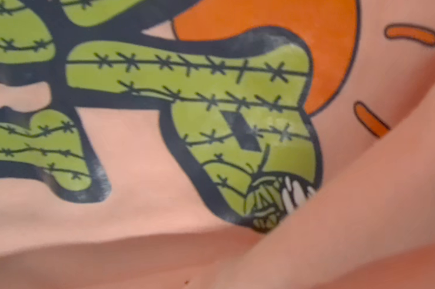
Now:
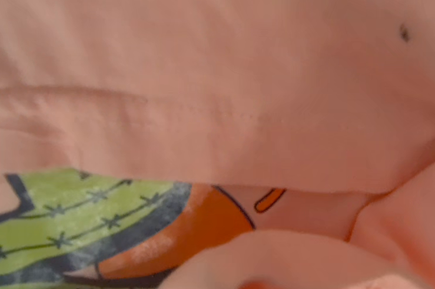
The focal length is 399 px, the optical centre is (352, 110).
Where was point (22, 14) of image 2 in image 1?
out of view
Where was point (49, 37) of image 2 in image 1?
out of view
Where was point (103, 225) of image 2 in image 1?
out of view
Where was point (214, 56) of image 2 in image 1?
out of view
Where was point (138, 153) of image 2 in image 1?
out of view
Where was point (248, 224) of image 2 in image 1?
out of view
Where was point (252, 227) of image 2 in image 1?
out of view
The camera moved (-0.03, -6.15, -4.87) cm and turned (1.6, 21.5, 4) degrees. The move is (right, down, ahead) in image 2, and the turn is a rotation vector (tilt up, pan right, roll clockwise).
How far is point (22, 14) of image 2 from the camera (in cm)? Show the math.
Same point in image 1: out of view, so can't triangulate
Depth ≈ 10.3 cm
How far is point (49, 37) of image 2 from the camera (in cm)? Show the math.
Same point in image 1: out of view, so can't triangulate
Depth ≈ 10.6 cm
